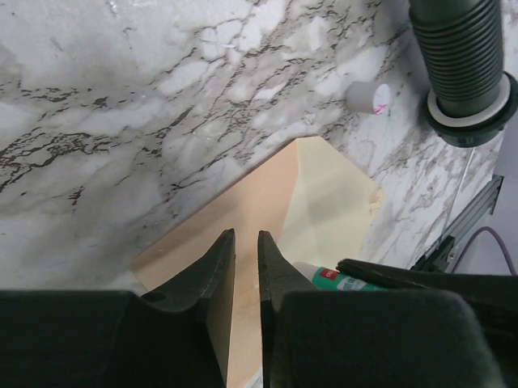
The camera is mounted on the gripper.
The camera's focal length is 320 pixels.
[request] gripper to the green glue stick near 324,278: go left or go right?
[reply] Going by the photo, right.
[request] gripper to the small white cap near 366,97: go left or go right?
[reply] Going by the photo, right.
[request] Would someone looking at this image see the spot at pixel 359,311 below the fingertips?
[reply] Yes.
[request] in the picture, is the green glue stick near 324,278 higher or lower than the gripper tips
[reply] In the picture, the green glue stick near 324,278 appears lower than the gripper tips.
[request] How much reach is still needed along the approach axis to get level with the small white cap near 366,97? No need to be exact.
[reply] 4 inches from the fingertips.
